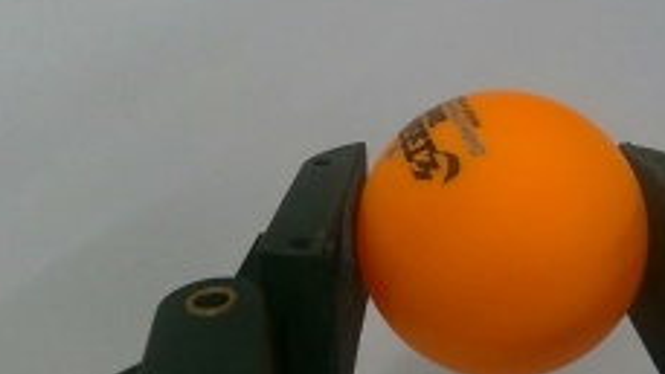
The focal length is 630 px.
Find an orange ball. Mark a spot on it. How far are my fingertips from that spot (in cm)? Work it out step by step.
Where the fingertips would meet: at (483, 199), depth ≈ 11.2 cm
Orange ball: at (500, 207), depth ≈ 8.0 cm
Ahead = object depth - fingertip depth = 8.0 - 11.2 = -3.2 cm
Right of the fingertips ≈ -0.1 cm
Down from the fingertips ≈ 0.0 cm
Straight-line distance = √(ahead² + right² + down²) = √((-3.2)² + (-0.1)² + 0.0²) = 3.2 cm
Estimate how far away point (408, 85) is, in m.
0.196
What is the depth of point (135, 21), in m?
0.192
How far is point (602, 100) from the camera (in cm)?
20.4
